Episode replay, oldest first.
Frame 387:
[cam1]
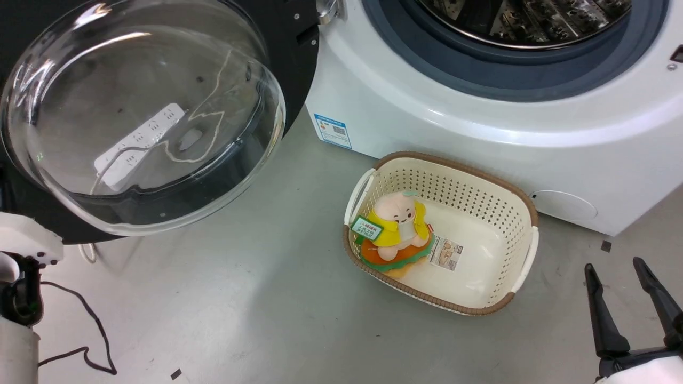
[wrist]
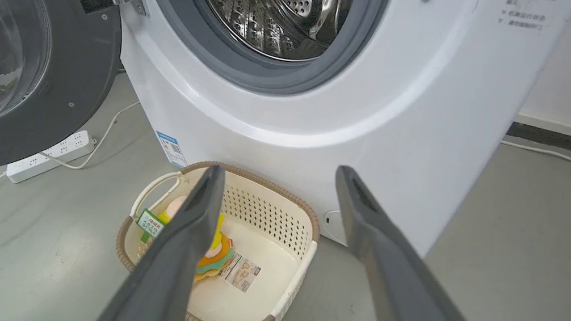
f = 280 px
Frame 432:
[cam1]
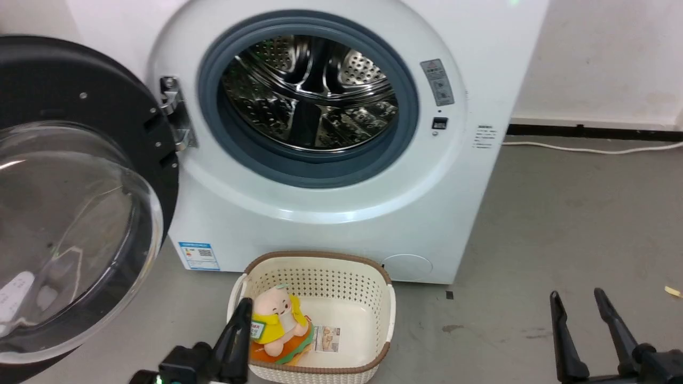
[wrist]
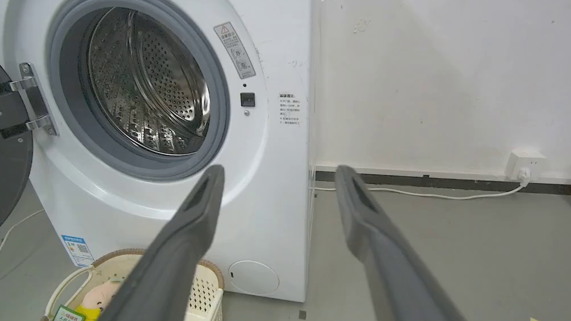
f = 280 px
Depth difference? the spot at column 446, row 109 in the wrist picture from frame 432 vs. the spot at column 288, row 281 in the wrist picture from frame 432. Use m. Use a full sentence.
From the camera, the spot at column 446, row 109 in the wrist picture from frame 432 is more distant than the spot at column 288, row 281 in the wrist picture from frame 432 by 0.296 m.
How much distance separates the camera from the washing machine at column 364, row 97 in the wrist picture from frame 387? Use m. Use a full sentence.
The washing machine at column 364, row 97 in the wrist picture from frame 387 has a depth from the camera of 0.327 m.
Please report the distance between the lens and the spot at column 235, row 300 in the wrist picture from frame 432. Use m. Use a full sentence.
The spot at column 235, row 300 in the wrist picture from frame 432 appears at a camera distance of 0.648 m.
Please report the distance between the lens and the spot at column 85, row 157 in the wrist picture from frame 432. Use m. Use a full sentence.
The distance from the camera to the spot at column 85, row 157 in the wrist picture from frame 432 is 0.536 m.
